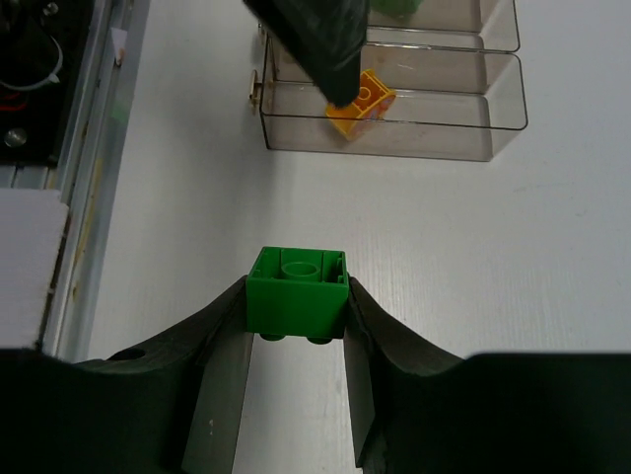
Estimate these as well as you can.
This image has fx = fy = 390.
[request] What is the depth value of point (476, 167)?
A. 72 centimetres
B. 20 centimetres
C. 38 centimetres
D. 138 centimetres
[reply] C
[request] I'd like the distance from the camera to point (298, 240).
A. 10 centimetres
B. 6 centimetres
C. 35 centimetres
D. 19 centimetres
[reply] C
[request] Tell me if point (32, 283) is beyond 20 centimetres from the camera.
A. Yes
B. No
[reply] A
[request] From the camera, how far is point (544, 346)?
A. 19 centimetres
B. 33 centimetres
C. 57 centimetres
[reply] B
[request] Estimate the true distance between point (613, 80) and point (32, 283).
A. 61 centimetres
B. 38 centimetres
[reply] A
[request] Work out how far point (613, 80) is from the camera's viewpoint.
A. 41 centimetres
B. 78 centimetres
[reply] A
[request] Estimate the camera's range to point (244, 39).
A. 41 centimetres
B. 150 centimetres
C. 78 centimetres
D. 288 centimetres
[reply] A
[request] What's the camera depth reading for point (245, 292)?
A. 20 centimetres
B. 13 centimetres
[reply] B
